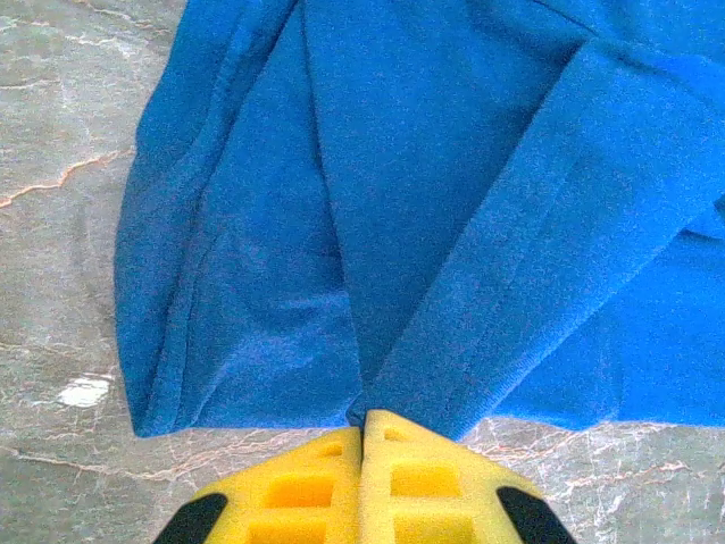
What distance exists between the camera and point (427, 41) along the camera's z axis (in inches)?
6.44

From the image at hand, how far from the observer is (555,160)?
0.148m

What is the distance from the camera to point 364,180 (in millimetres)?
158

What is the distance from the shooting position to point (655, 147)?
146 millimetres

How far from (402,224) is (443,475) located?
0.100m

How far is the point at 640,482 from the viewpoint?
232mm

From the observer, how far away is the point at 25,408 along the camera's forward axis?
15.0 cm

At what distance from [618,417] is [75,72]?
264 mm

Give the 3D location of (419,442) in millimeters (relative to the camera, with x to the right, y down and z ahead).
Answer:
(10, 29, 76)

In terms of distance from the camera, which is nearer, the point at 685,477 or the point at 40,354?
the point at 40,354

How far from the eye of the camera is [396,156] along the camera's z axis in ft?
0.525

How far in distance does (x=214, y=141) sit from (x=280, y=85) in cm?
3.0

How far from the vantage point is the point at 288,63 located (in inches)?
6.15

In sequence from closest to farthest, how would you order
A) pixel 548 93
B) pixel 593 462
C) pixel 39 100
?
pixel 39 100
pixel 548 93
pixel 593 462

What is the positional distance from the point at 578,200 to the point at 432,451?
0.347 feet

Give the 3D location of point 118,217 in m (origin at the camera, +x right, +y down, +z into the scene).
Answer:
(-0.084, -0.019, 0.151)

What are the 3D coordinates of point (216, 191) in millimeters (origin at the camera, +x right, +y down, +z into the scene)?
(-49, -27, 149)

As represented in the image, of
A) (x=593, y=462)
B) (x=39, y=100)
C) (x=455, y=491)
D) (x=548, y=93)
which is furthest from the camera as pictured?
(x=593, y=462)

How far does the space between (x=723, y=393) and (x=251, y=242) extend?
240mm

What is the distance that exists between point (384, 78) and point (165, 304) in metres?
0.111

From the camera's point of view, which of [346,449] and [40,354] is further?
[40,354]

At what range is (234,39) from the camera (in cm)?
15.1

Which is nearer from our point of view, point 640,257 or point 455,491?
point 455,491
